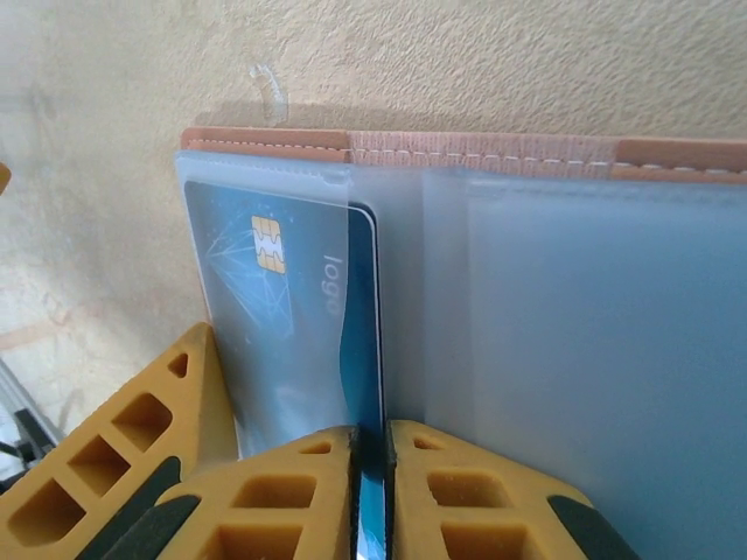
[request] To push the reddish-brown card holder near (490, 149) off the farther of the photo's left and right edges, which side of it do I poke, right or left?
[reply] Right.
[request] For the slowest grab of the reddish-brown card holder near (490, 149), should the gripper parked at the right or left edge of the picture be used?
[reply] Left.
